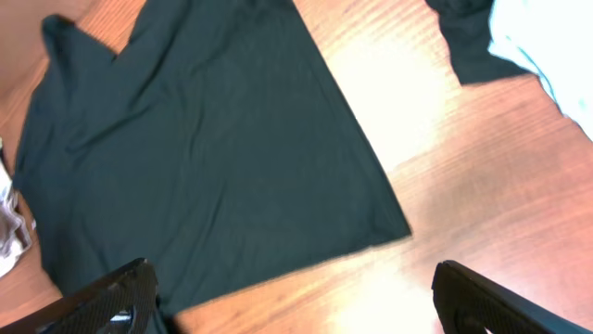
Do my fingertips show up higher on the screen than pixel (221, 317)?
yes
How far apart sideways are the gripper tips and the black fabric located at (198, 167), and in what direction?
13.9 cm to the left
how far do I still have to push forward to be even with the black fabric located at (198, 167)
roughly 32.0 cm
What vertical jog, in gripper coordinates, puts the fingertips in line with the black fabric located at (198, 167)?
11.1 cm down
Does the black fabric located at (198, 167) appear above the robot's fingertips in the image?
yes
